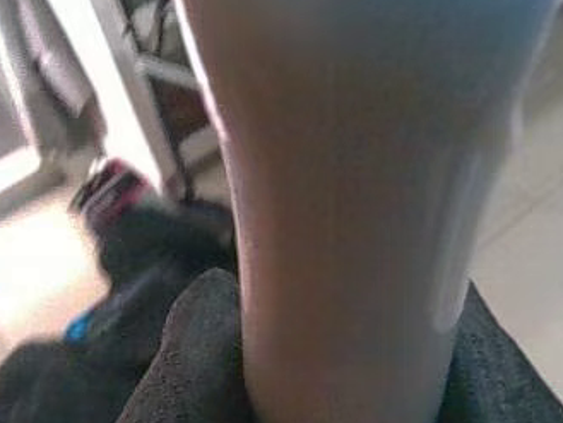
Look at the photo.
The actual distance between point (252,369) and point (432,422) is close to 1.8 centimetres.
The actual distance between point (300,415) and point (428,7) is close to 3.8 centimetres.
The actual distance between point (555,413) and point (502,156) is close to 2.5 centimetres.
